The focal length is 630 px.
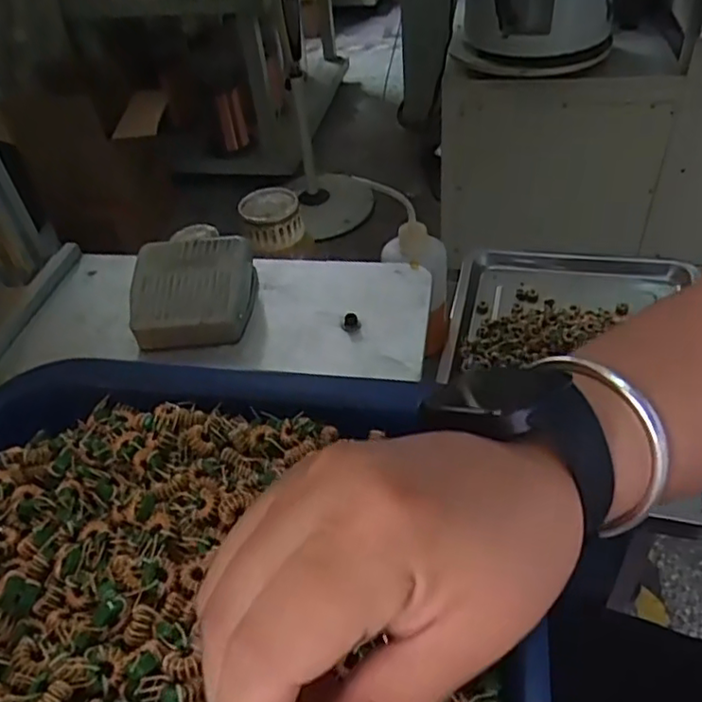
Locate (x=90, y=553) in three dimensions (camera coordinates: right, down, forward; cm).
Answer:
(-11.1, 8.6, 26.7)

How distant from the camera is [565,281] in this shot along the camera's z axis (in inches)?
33.27

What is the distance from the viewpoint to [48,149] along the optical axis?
175.4 cm

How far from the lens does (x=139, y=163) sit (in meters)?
1.862

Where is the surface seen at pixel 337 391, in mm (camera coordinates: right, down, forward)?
(-7, 21, 327)

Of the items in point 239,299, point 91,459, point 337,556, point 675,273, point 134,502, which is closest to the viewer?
point 337,556

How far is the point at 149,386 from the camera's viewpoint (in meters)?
0.342

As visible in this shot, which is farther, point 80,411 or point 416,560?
point 80,411

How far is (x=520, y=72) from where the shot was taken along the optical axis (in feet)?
4.183

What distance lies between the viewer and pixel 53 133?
1.733 meters

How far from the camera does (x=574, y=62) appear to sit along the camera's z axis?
49.18 inches

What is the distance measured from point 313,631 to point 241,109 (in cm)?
230.7

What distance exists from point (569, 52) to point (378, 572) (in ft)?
4.405

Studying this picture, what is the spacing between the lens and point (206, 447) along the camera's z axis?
0.300 metres

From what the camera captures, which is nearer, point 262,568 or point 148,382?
point 262,568

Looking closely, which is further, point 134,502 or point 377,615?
point 134,502

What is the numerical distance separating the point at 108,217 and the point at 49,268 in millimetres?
1534

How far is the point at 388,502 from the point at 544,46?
4.313 ft

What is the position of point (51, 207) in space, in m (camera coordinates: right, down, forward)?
(-0.886, -0.424, 1.862)

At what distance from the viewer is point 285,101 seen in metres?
2.014

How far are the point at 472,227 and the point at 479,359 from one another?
947 mm

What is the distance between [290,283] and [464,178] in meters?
1.118

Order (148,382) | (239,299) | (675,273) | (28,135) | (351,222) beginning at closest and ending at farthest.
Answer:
(148,382) < (239,299) < (675,273) < (28,135) < (351,222)
